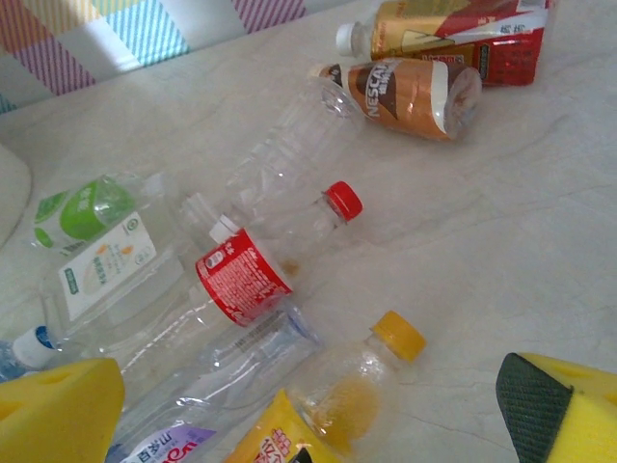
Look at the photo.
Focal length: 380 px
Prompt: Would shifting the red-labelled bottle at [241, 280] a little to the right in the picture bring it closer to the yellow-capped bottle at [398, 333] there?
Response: yes

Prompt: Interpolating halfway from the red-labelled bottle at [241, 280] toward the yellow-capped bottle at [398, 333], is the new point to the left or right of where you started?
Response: right

